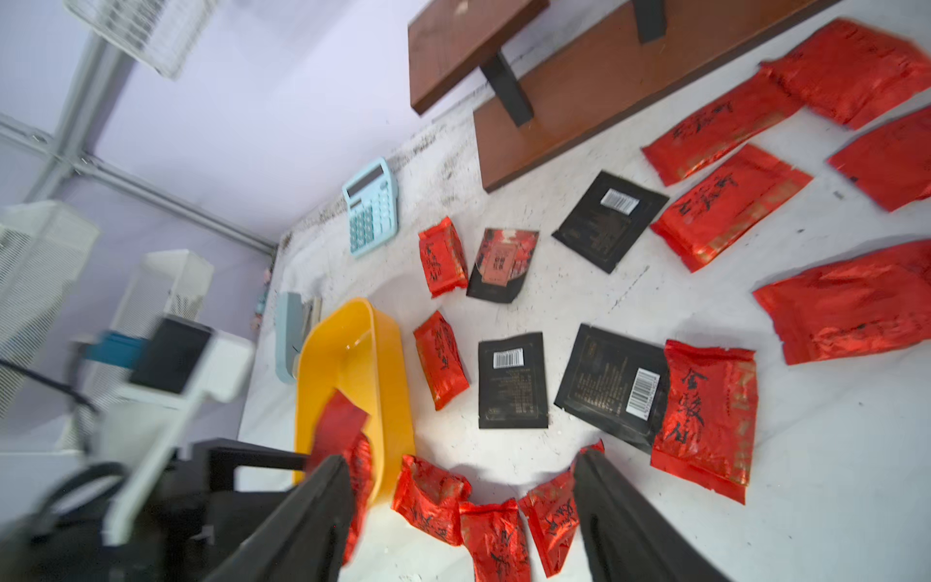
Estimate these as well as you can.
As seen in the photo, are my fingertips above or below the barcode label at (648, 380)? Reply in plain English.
In the photo, the fingertips are below the barcode label at (648, 380).
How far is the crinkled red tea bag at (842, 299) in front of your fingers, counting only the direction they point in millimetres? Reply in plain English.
About 123 mm.
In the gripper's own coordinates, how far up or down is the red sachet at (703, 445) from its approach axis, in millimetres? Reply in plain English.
Move 97 mm down.
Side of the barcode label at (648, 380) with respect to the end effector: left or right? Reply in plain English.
Confirmed: right.
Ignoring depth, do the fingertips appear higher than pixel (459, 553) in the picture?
Yes.
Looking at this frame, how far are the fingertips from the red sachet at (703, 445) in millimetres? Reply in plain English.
206 mm.
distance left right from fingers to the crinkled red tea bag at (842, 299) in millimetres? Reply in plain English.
Roughly 245 mm to the right.
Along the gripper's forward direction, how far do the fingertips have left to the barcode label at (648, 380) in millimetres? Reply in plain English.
Still 148 mm.
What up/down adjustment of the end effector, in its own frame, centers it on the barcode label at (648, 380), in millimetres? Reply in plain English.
You'd move 101 mm down.
